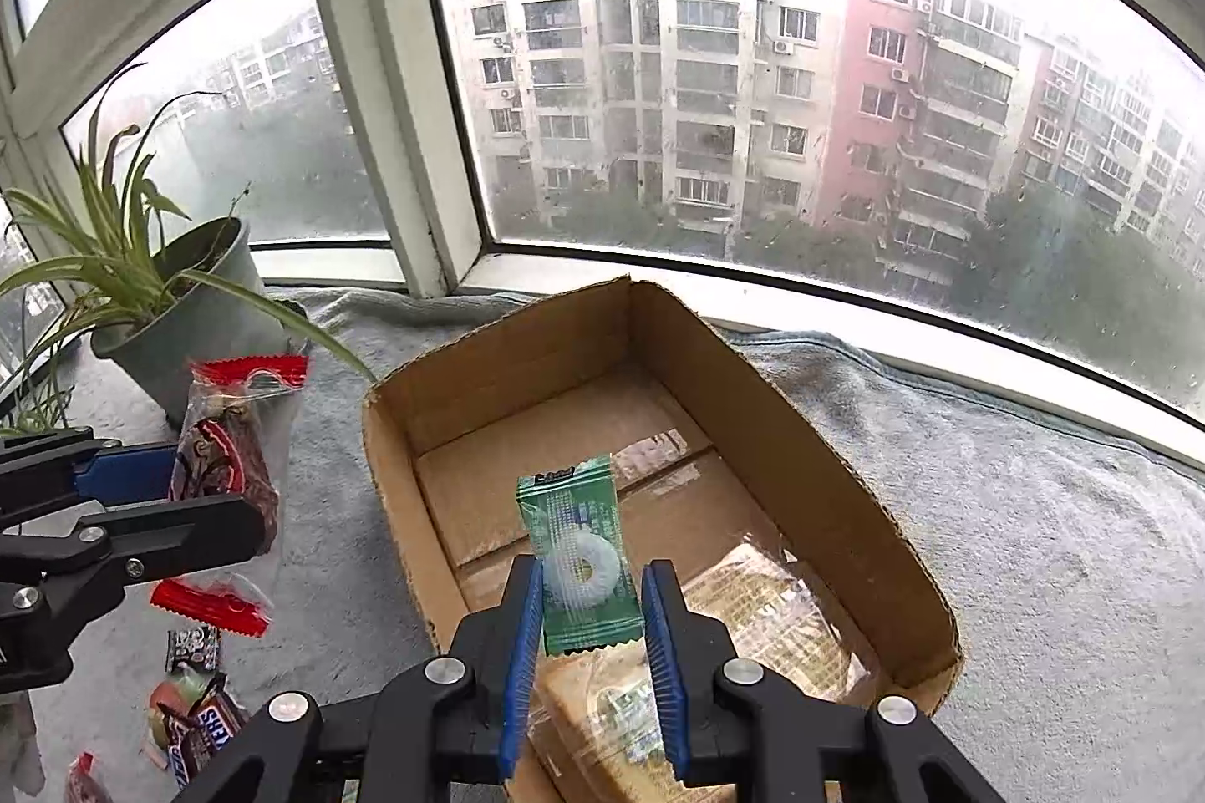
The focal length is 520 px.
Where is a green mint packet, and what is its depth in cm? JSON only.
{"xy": [571, 512], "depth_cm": 12.2}
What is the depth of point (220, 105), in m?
0.299
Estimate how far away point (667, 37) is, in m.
0.219
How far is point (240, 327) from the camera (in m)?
0.292
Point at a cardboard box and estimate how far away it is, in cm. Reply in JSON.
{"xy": [613, 365], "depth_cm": 31.2}
